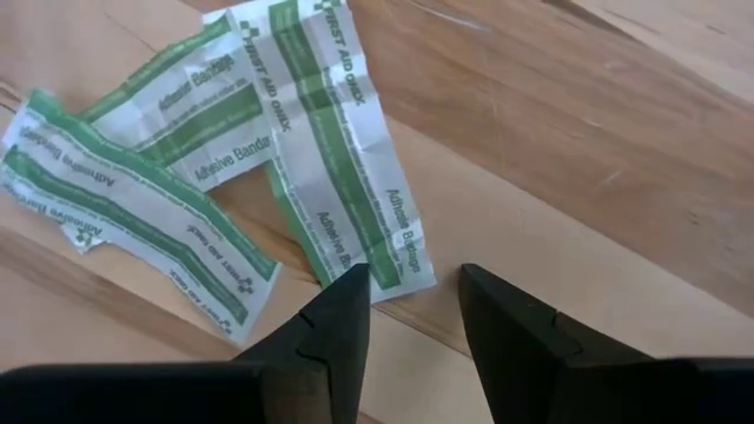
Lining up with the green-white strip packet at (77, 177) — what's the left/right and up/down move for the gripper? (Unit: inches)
left 4.0 inches and up 1.0 inches

